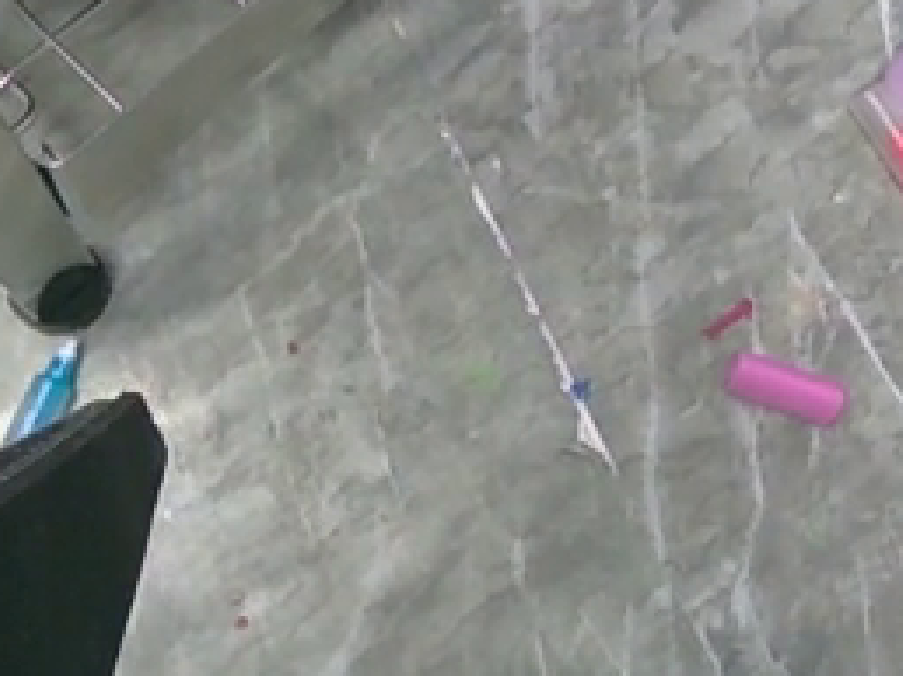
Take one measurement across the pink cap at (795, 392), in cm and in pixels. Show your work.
True span: about 3.1 cm
Edge pixels: (730, 370), (843, 408)
Span in pixels = sqrt((843 - 730)^2 + (408 - 370)^2) = 119 px
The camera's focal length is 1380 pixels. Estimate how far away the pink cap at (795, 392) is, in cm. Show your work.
Depth = focal length * true span / span in pixels = 1380 * 3.1 / 119 = 35.9 cm
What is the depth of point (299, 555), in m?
0.332
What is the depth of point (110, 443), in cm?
13.5
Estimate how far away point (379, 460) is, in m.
0.342
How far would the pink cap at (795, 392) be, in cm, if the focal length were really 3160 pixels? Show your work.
Depth = focal length * true span / span in pixels = 3160 * 3.1 / 119 = 82.3 cm
